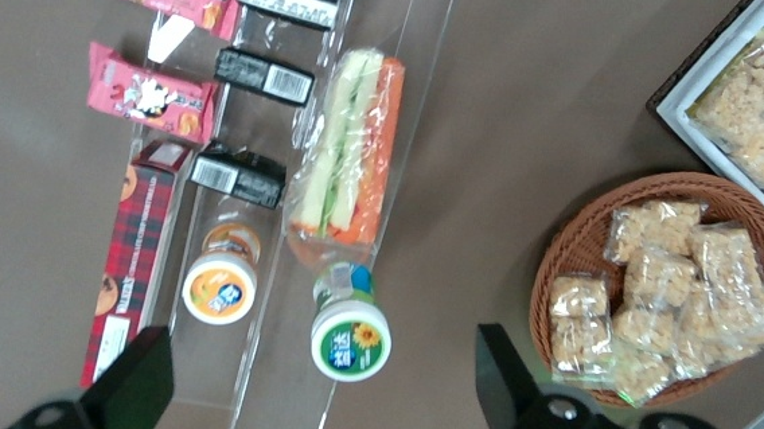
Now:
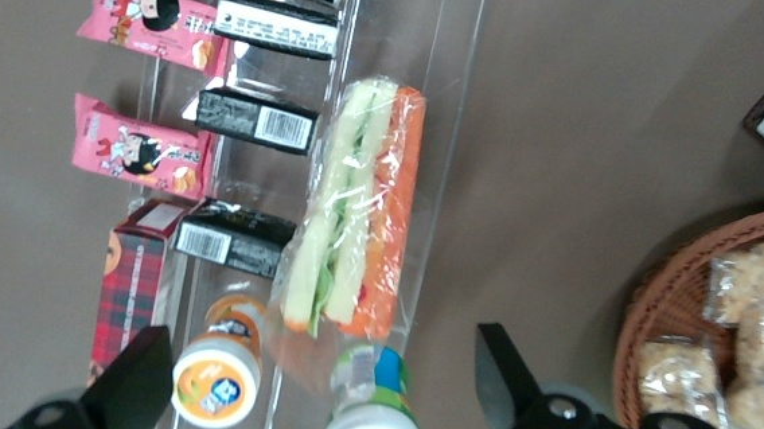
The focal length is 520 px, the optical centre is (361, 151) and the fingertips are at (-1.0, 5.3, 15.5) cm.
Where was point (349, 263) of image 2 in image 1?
[347, 188]
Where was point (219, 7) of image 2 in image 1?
out of view
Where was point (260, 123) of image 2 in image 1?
[268, 79]
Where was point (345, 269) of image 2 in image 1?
[343, 192]
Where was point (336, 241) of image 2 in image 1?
[337, 172]
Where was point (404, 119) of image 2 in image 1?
[388, 83]
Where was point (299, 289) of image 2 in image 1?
[312, 204]
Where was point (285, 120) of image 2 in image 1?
[289, 78]
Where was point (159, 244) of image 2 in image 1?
[169, 176]
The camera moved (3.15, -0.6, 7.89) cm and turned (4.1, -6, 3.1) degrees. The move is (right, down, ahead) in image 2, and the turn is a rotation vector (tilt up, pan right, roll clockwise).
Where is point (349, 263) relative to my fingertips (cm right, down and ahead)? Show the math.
In image 1: (347, 188)
Lens distortion: small
Without the rotation = (347, 188) rotated by (-4.1, 6, -3.1) degrees = (405, 225)
Shift in x = 405 − 349 = 56 px
Pixels from centre = 405 − 361 = 44 px
Depth = (focal length × move right − pixels from centre × move ahead) ÷ shift = (520 × 3.15 − 44 × 7.89) ÷ 56 = (1638 − 347.16) ÷ 56 = 1290.84 ÷ 56 = 23.1 cm
Right of the camera = (x − centre x) × depth ÷ focal length = (349 − 361) × 23.1 ÷ 520 = -0.5 cm
Down from the camera = (y − centre y) × depth ÷ focal length = (263 − 151) × 23.1 ÷ 520 = 5.0 cm
From the fingertips = (right, down, depth) − fingertips = (-0.5, 5.0, 23.1) − (-1.0, 5.3, 15.5) = (0.5, -0.3, 7.6) cm
Between the fingers? no
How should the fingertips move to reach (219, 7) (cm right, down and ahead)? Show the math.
In image 1: out of view, so can't triangulate
Depth by eye ≈ 30.3 cm
Right of the camera = (x − centre x) × depth ÷ focal length = (219 − 361) × 30.3 ÷ 520 = -8.3 cm
Down from the camera = (y − centre y) × depth ÷ focal length = (7 − 151) × 30.3 ÷ 520 = -8.4 cm
From the fingertips = (right, down, depth) − fingertips = (-8.3, -8.4, 30.3) − (-1.0, 5.3, 15.5) = (-7.3, -13.7, 14.8) cm
Between the fingers? no
